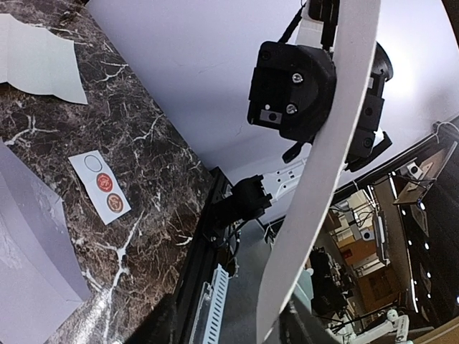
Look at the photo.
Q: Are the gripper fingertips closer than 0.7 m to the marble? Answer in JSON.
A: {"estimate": true}
